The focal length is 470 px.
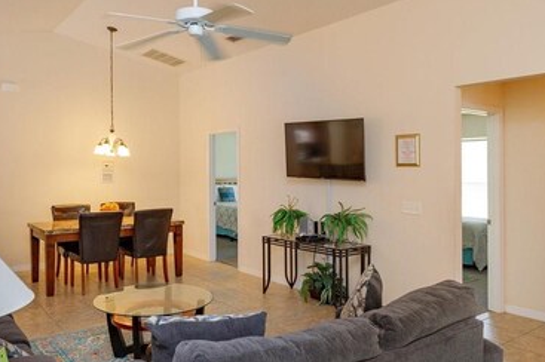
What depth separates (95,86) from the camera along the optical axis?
7.28 metres

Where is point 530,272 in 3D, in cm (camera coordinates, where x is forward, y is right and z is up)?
(471, 249, -89)

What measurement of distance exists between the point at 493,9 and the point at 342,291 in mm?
2930

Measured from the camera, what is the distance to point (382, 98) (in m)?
4.95

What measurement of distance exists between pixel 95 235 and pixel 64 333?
4.72ft

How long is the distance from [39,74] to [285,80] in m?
3.64

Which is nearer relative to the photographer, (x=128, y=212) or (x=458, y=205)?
(x=458, y=205)

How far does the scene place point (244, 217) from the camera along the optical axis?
669cm

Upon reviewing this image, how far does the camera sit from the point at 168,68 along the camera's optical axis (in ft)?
26.0

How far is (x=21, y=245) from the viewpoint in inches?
262

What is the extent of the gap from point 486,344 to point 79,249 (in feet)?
14.8

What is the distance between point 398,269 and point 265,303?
1462mm

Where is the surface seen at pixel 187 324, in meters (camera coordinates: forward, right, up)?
(1.85, -0.34, -0.57)

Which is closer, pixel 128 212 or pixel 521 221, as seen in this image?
pixel 521 221

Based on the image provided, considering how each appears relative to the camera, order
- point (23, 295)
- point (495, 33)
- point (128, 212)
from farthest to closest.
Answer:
point (128, 212), point (495, 33), point (23, 295)

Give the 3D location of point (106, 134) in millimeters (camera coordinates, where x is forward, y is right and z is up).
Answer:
(7380, -2636, 736)

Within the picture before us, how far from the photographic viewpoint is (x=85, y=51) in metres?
7.17

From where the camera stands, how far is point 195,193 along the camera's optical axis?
7808mm

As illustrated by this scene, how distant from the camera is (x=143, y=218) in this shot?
5.76 m

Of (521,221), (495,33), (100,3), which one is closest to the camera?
(495,33)

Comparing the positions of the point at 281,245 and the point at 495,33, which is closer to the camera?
the point at 495,33

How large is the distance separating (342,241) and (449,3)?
2.48 m

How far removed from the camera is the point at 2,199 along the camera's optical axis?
650 centimetres
